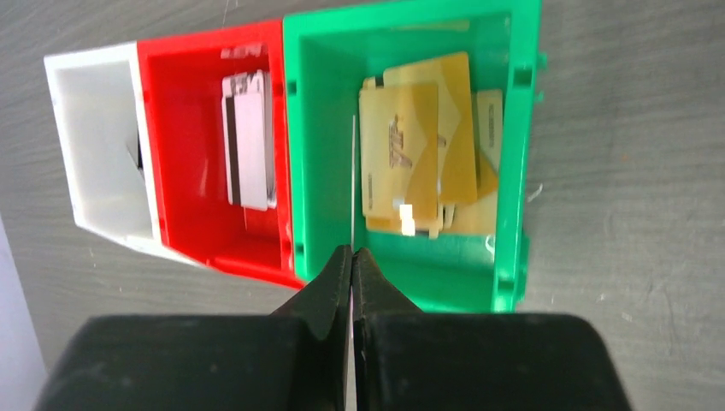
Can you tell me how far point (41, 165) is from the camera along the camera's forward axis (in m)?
0.49

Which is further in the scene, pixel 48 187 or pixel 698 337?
pixel 48 187

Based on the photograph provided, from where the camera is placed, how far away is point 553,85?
0.670 ft

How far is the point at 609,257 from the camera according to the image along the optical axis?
0.21 meters

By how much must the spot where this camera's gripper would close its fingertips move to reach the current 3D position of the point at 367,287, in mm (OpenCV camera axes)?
(5, 3, -50)

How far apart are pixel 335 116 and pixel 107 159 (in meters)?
0.24

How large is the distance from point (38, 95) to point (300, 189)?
0.46m

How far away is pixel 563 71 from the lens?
7.91 inches

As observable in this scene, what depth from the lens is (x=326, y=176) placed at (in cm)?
21.5

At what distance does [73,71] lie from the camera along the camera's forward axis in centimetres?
29.3

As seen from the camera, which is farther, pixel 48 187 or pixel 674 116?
pixel 48 187

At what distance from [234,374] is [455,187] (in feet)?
0.68

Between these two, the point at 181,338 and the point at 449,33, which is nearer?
the point at 181,338

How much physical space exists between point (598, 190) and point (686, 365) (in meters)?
0.11

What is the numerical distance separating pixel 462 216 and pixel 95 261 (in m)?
0.48

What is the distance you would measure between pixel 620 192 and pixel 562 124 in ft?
0.16

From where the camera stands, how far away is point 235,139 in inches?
11.19

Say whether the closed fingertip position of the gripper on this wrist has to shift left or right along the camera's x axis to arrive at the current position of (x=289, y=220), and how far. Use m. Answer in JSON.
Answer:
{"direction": "left", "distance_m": 0.036}

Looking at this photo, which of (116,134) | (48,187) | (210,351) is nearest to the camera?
(210,351)

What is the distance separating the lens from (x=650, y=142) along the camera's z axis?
19.0cm

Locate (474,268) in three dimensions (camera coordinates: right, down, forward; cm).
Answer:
(7.7, 3.8, 24.3)

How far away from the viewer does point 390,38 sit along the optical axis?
0.18 metres

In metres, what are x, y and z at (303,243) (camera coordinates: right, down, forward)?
(-0.031, 0.019, 0.207)

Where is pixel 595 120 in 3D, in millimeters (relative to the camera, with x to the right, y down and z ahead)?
(129, -49, 199)

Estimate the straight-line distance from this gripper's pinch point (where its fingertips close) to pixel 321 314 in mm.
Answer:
69

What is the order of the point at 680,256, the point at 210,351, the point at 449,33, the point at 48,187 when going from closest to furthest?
1. the point at 210,351
2. the point at 449,33
3. the point at 680,256
4. the point at 48,187

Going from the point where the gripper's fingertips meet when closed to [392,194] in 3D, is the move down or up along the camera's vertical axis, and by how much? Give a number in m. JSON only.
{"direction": "up", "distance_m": 0.028}
